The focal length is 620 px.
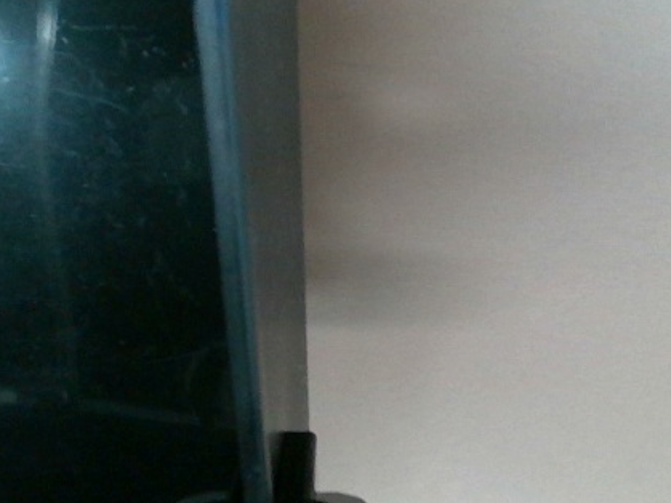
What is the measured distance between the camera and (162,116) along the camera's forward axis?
0.602ft

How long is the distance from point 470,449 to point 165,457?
0.422 feet

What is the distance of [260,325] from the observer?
10.8 cm

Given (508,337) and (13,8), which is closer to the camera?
(13,8)

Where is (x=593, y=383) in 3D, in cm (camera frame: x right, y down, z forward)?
(10.1, 5.2, 24.5)

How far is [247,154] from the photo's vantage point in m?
0.095

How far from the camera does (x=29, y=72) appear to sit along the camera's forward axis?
0.184 meters

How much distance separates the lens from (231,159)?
8.6 centimetres

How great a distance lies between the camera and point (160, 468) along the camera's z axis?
0.738 ft

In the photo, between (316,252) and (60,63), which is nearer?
(60,63)

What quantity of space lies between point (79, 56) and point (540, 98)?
14.5 cm

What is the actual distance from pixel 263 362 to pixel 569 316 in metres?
0.158

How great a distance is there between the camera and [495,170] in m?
0.214

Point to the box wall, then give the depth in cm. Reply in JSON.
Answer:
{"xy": [260, 253], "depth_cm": 10.8}

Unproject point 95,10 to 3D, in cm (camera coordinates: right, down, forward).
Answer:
(-6.9, -7.0, 17.5)

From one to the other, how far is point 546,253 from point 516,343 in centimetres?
4.0

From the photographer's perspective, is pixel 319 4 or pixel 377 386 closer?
pixel 319 4

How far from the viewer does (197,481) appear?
0.734 ft
